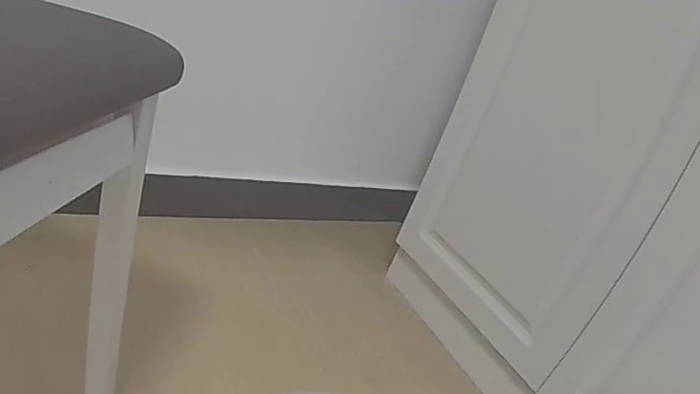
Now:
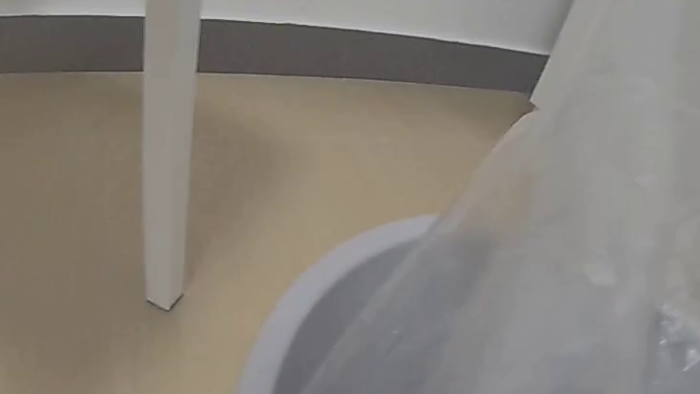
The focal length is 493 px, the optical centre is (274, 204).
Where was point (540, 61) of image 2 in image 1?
[408, 197]
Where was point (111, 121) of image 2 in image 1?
[42, 264]
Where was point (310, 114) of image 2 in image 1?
[211, 256]
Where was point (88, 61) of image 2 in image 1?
hidden
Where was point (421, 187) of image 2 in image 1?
[302, 321]
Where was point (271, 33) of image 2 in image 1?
[180, 183]
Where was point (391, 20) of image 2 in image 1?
[282, 171]
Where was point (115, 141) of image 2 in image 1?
[48, 284]
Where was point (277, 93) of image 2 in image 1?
[184, 235]
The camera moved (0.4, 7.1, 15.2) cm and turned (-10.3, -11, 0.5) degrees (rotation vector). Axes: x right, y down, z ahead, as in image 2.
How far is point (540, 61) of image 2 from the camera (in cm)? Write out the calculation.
Match in image 1: (408, 197)
Lens distortion: too large to triangulate
Estimated depth ≈ 94.3 cm
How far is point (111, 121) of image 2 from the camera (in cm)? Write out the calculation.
Match in image 1: (42, 264)
Lens distortion: too large to triangulate
Estimated depth ≈ 64.7 cm
